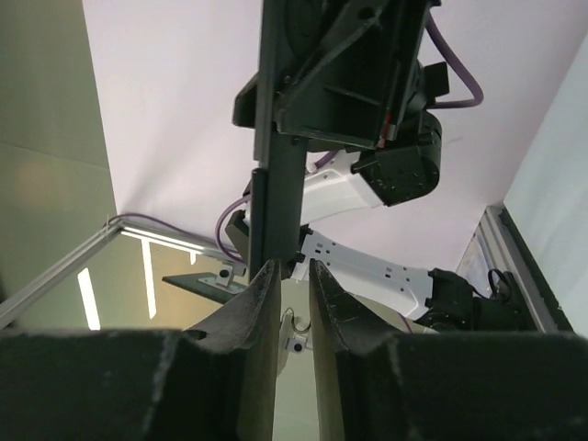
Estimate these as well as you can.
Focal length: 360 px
Of the surface at column 20, row 96 and the surface at column 150, row 70, the more remote from the camera is the surface at column 20, row 96.
The surface at column 488, row 27 appears at a camera distance of 59 cm.
Along the camera's viewing axis, the surface at column 411, row 207 is 79 cm out.
Between the surface at column 113, row 94 and the surface at column 307, row 320, the lens is nearest to the surface at column 113, row 94.
Along the camera's viewing axis, the surface at column 351, row 228 is 86 cm out.
A straight line from the surface at column 20, row 96 to the surface at column 307, row 320 would be 115 cm long.
Straight-line distance, the surface at column 488, row 27 to the surface at column 351, row 228: 47 cm.
Taking depth into account, the surface at column 150, row 70 and the surface at column 411, row 207 are 65 cm apart.
